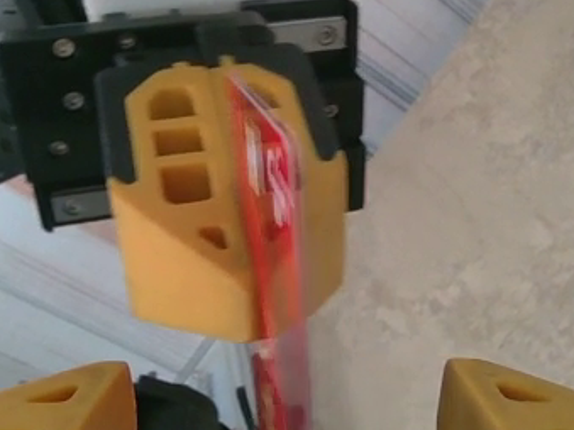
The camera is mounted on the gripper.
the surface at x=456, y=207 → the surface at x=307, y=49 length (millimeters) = 349
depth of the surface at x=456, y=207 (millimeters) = 518
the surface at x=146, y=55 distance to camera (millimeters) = 166
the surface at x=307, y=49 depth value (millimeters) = 195
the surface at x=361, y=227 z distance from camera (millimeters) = 629
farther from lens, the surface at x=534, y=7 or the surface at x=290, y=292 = surface at x=534, y=7
